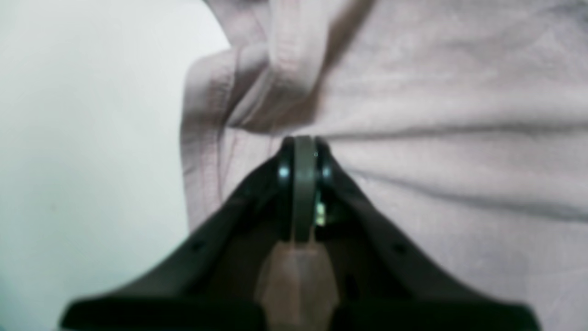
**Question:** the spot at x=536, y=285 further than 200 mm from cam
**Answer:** no

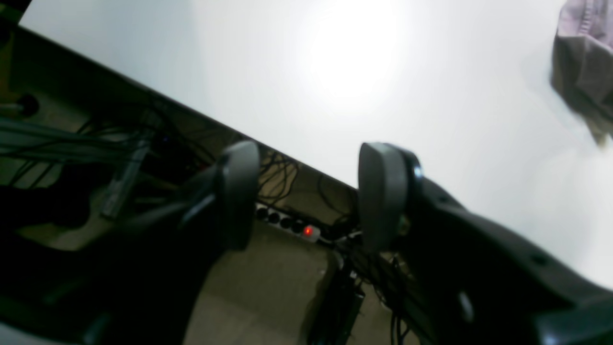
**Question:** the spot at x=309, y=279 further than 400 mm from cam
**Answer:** yes

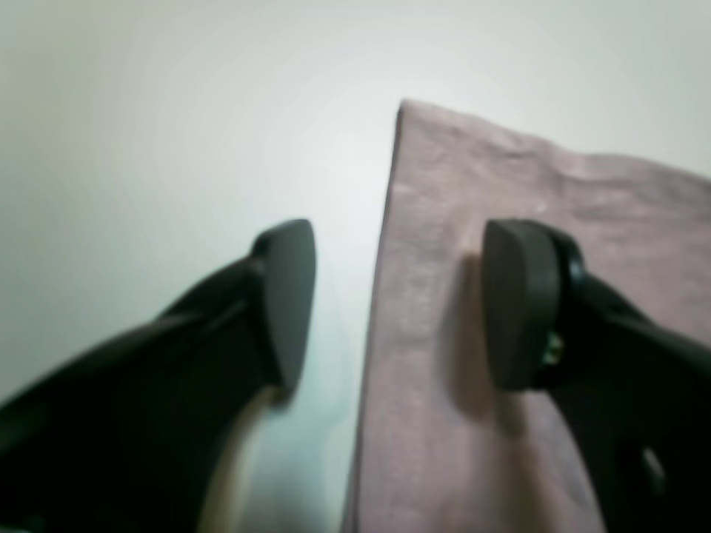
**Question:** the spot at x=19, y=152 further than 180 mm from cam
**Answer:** no

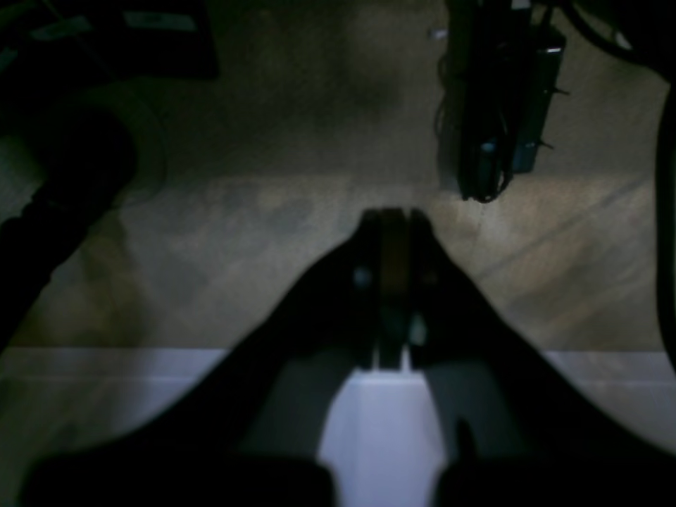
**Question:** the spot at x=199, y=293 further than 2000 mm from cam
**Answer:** no

